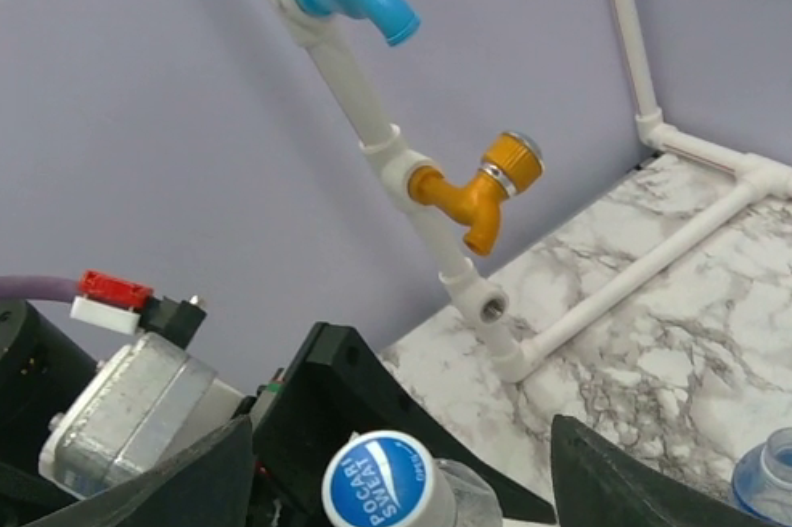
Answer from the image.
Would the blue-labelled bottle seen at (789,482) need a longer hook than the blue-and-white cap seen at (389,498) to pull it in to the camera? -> Yes
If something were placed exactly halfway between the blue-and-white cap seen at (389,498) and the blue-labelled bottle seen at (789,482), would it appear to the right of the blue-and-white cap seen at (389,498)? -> Yes
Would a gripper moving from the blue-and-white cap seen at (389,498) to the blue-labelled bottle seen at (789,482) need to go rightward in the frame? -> Yes
